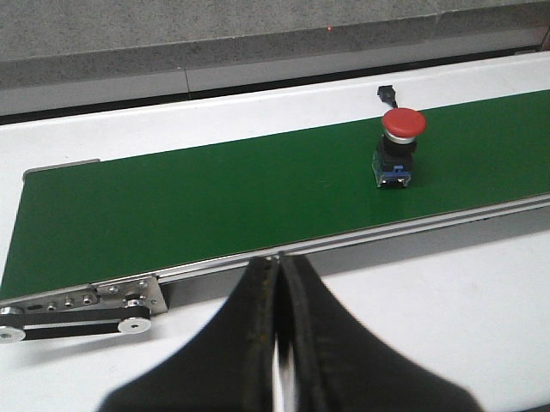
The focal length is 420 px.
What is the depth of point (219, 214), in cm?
40.3
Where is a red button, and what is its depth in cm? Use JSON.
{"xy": [404, 122], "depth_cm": 37.3}
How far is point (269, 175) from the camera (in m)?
0.435
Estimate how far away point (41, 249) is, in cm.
38.0
